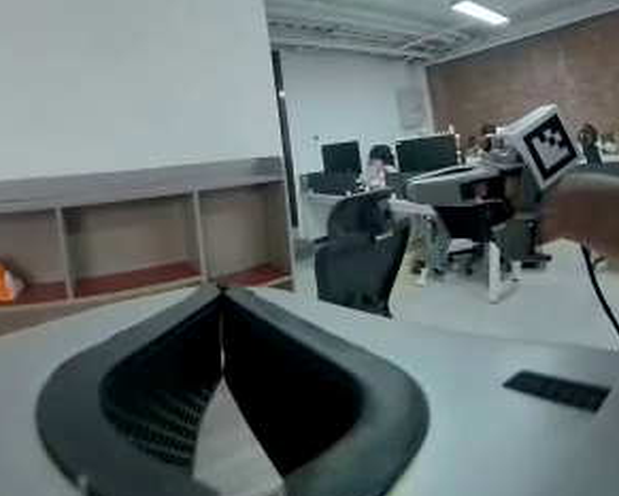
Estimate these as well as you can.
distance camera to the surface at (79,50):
55.7 centimeters
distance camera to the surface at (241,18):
81.0 centimeters
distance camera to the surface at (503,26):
399.8 centimeters
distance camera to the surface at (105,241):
73.0 centimeters
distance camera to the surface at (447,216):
42.0 centimeters
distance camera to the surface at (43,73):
52.1 centimeters
